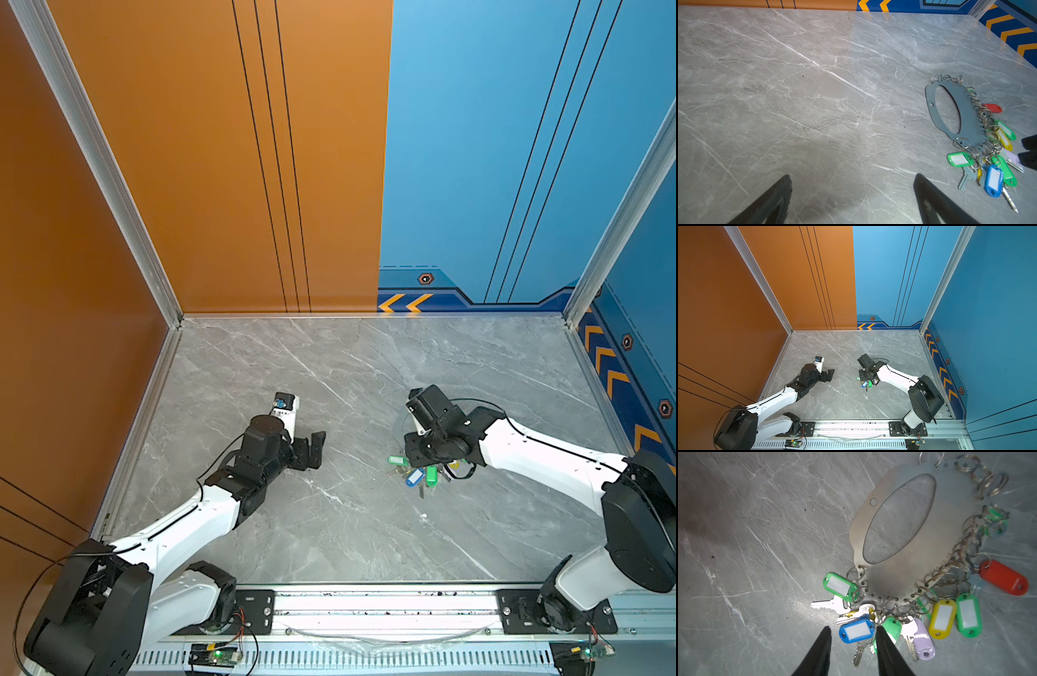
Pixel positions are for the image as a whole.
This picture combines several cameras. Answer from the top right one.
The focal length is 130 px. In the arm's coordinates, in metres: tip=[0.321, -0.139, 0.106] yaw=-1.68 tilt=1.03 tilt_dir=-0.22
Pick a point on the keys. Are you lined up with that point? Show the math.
Keys: pixel (993, 180)
Going straight down, the gripper lands at: (840, 187)
Error right in the image ≈ 0.250 m
Error up in the image ≈ 0.007 m
Image right, in the arm's axes = (cos(yaw), sin(yaw)) = (cos(-1.68), sin(-1.68)) = (-0.109, -0.994)
Image up, in the arm's axes = (-sin(yaw), cos(yaw)) = (0.994, -0.109)
Move = error right × image right + error up × image up = 0.250 × (-0.109, -0.994) + 0.007 × (0.994, -0.109) = (-0.020, -0.249) m
Target = tip + move = (0.321, -0.139) + (-0.020, -0.249) = (0.301, -0.388) m
Distance to move = √((-0.020)² + (-0.249)²) = 0.250 m
Lined up (within 0.02 m)? 0.250 ≥ 0.02, so no
